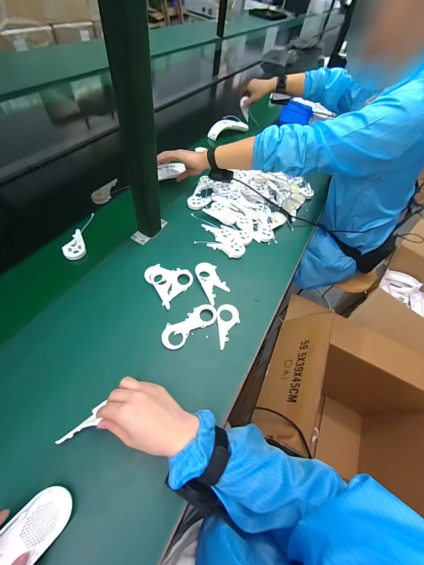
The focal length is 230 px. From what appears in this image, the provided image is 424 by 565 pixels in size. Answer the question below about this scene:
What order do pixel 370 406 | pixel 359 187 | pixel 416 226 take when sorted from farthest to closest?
pixel 416 226 > pixel 370 406 > pixel 359 187

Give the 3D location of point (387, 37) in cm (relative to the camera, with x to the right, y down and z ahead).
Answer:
(42.8, -59.8, 56.4)

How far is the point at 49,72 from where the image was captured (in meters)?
1.583

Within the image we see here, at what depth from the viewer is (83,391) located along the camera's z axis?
530 mm

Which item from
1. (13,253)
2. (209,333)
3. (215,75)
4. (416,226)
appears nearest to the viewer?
(209,333)

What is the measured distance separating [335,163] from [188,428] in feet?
2.142

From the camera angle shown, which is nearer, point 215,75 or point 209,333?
point 209,333

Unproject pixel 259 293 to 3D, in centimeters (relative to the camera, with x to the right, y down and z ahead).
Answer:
(10.7, 2.5, 52.6)

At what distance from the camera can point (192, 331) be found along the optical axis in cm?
45.7

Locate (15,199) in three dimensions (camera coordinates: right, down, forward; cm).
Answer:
(-91.6, -39.0, 107.9)

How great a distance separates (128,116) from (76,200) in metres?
1.295

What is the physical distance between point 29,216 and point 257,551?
59.00 inches

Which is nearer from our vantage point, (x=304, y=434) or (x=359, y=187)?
(x=304, y=434)

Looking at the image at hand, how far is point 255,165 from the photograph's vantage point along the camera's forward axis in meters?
0.581

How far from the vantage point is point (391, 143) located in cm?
53.1

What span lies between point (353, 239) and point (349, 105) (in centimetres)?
46.8

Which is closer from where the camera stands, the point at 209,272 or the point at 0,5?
the point at 209,272

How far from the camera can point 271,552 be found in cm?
30.6

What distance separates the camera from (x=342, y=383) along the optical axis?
108.0 centimetres

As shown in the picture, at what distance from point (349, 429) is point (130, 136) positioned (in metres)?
1.439

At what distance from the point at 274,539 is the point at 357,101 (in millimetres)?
1142

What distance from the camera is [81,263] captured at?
21.75 inches

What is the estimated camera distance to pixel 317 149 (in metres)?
0.540
